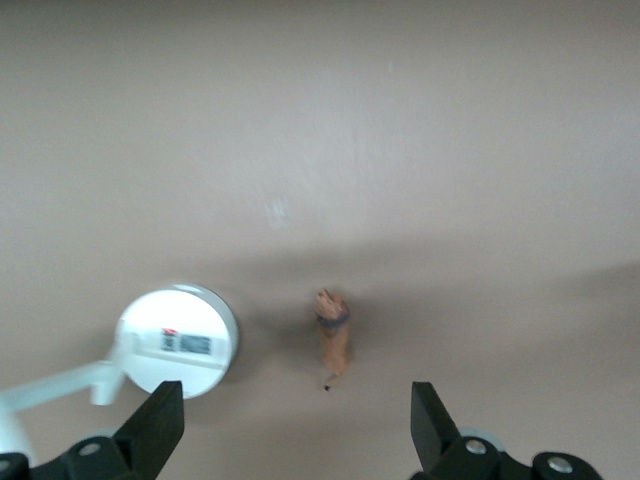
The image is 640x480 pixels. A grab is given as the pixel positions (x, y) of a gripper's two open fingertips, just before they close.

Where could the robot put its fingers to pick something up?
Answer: [[308, 332], [358, 327]]

